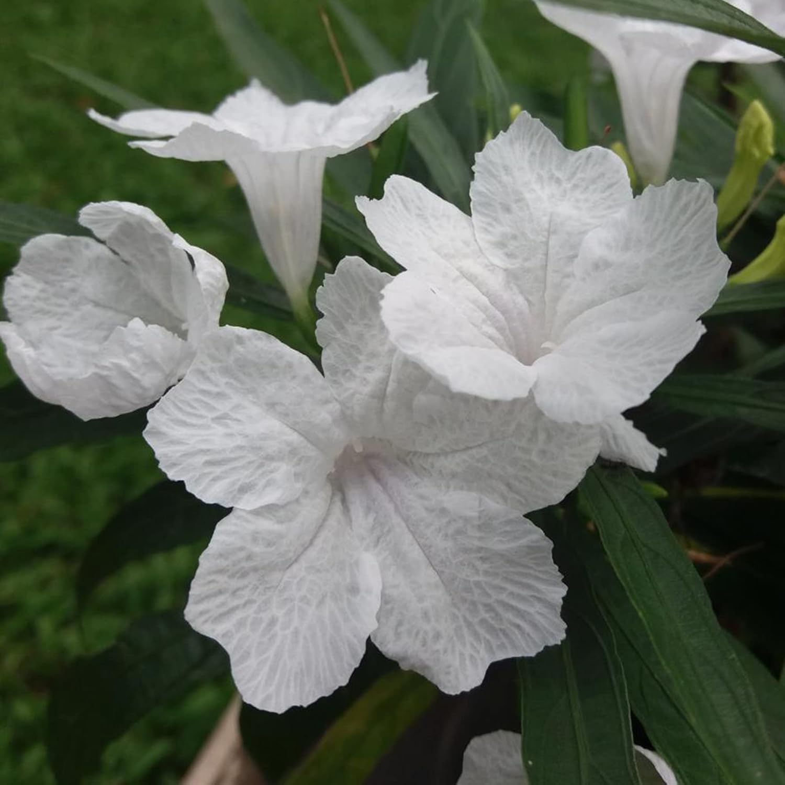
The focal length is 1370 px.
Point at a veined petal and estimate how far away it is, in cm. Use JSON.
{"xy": [451, 574], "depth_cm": 14.4}
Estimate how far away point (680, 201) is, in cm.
14.1
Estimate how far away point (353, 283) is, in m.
0.141
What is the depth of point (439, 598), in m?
0.144
